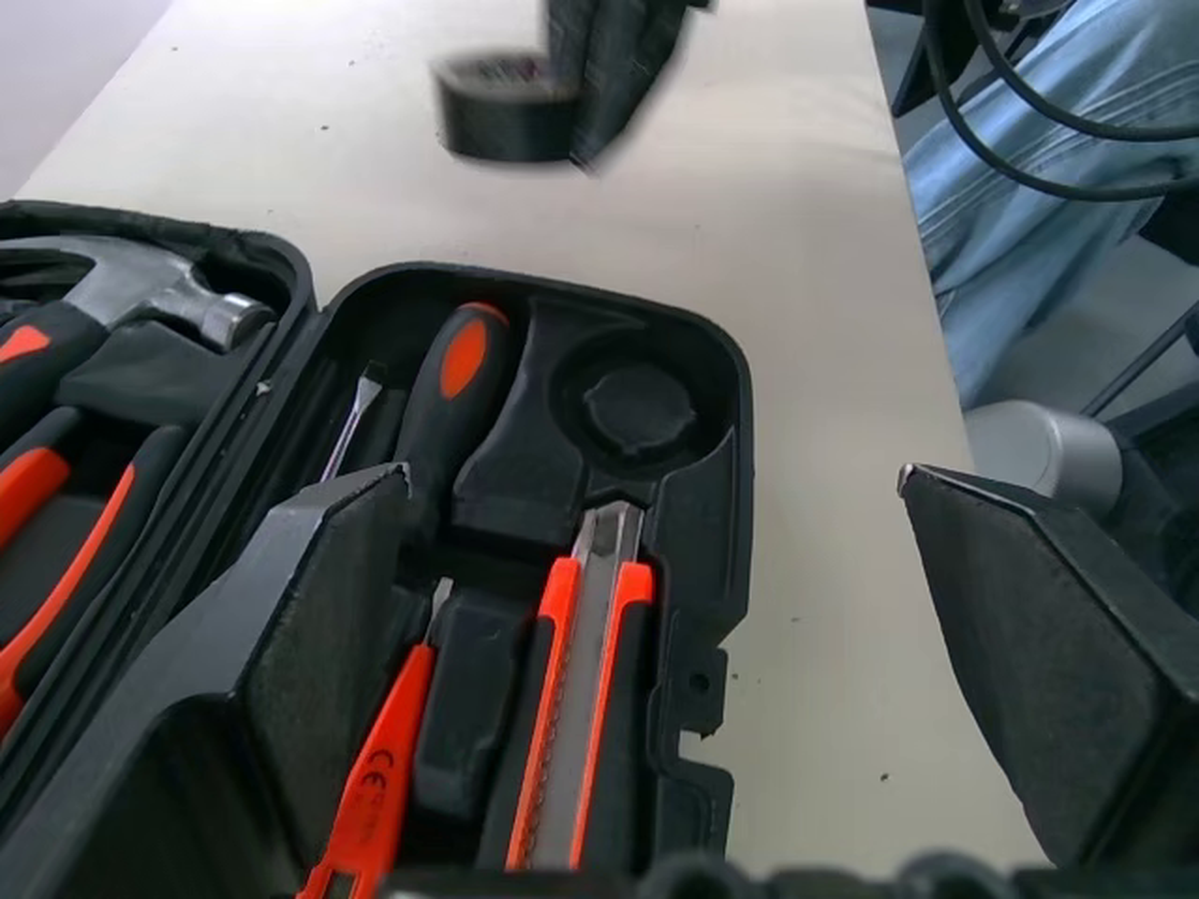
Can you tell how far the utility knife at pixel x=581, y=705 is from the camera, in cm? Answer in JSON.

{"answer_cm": 17.4}

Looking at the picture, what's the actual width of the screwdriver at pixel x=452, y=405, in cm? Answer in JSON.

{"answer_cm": 2.4}

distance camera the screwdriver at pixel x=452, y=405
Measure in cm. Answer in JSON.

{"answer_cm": 21.7}

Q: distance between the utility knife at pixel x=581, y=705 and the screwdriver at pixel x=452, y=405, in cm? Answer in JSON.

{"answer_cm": 9.4}

